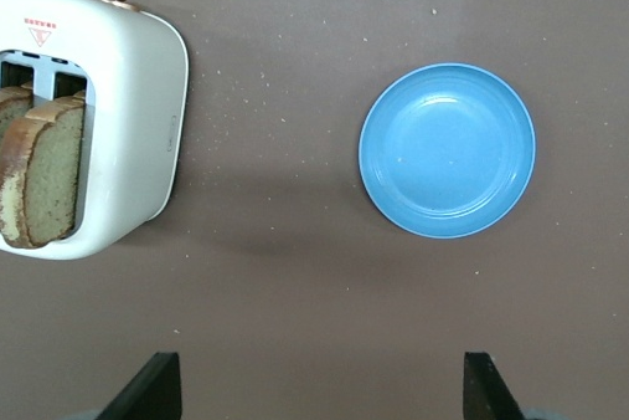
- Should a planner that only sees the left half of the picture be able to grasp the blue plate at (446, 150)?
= no
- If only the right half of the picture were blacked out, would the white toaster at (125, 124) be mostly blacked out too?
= no
